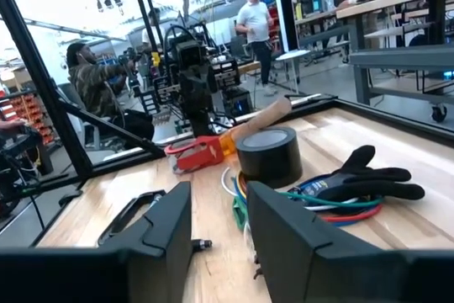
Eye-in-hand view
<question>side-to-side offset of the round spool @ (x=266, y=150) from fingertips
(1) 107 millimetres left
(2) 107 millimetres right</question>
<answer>2</answer>
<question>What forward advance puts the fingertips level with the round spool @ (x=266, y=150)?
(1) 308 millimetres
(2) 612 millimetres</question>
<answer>1</answer>
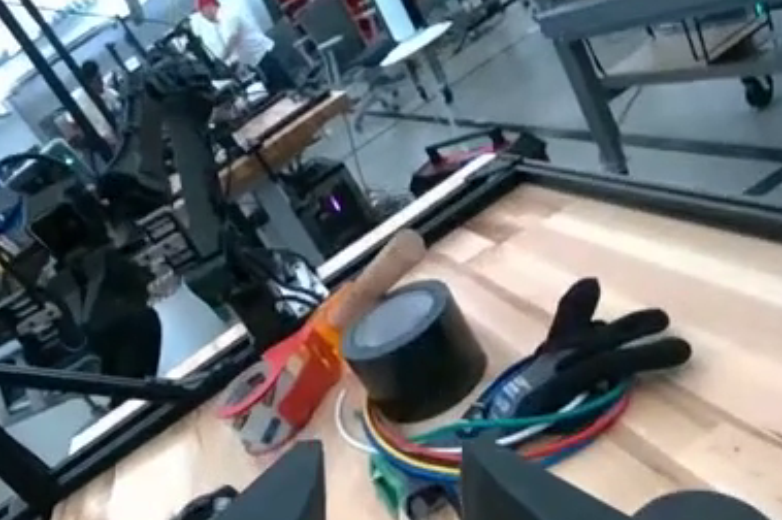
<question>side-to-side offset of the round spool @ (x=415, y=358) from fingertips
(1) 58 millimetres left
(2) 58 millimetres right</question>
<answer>2</answer>
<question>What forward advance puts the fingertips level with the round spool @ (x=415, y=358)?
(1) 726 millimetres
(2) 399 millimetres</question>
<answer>2</answer>
